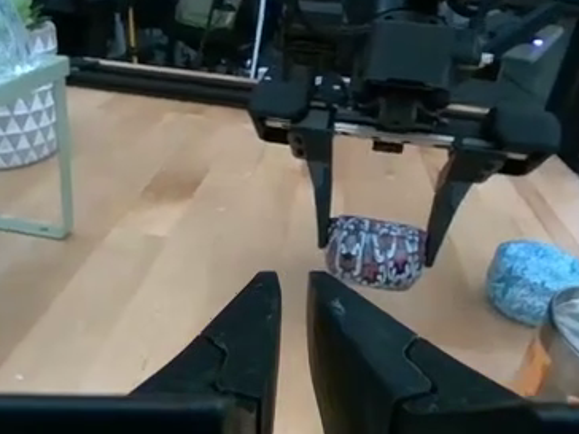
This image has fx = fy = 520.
Please tell me how long the purple patterned holder is.
a. 1.6 in
b. 3.3 in
c. 2.3 in
d. 1.1 in
c.

distance camera the purple patterned holder
a. 1.7 in
b. 3.3 in
c. 12.3 in
d. 6.3 in
c.

Verify: width of the purple patterned holder > 1 in?
a. Yes
b. No
a.

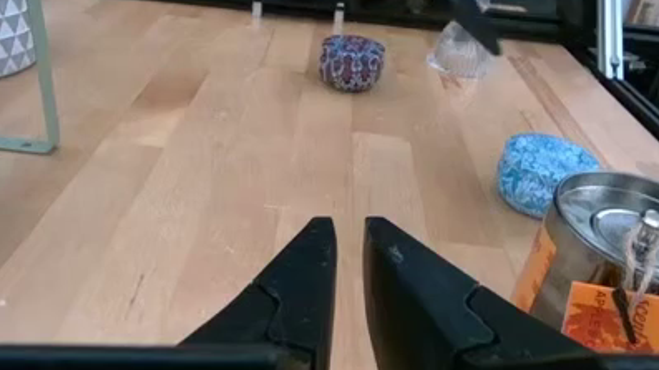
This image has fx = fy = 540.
distance camera the small purple patterned holder
a. 5.2 in
b. 19.9 in
c. 39.2 in
d. 10.1 in
b.

Verify: width of the small purple patterned holder > 4 in?
a. Yes
b. No
b.

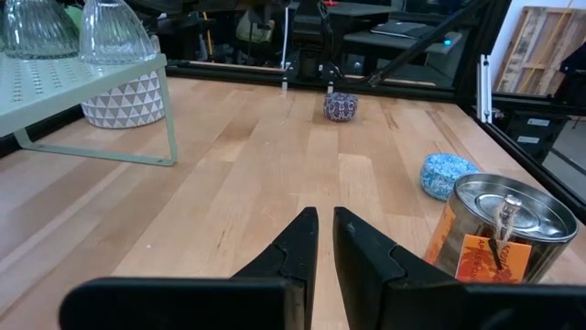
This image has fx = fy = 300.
distance camera the wooden pallet
a. 124.3 in
b. 529.5 in
c. 60.2 in
d. 256.5 in
a.

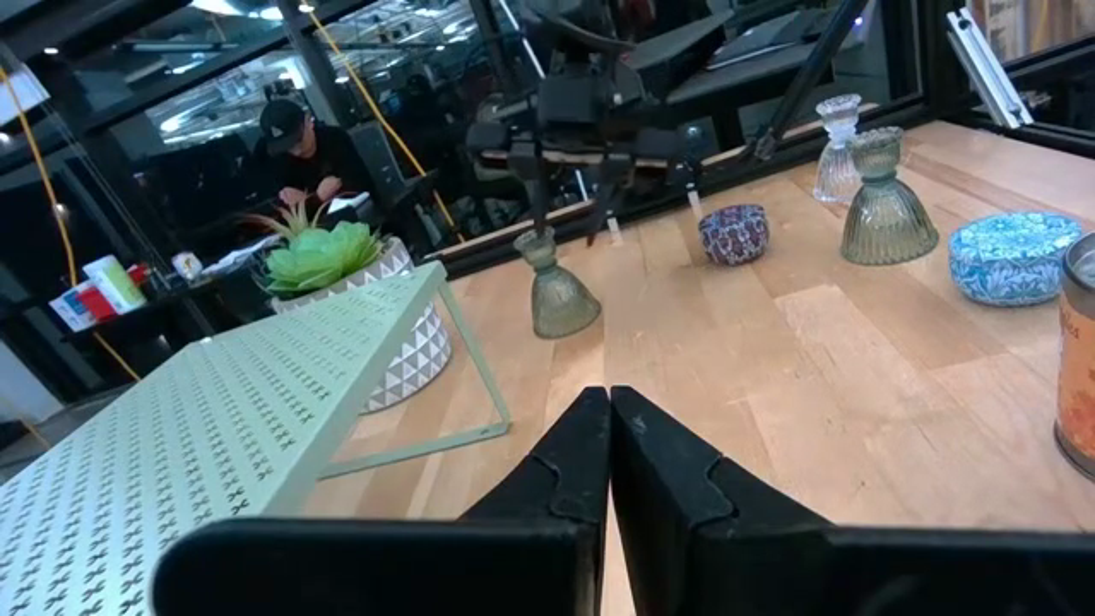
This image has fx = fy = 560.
distance camera the white patterned pot
a. 21.0 in
b. 91.6 in
c. 43.9 in
a.

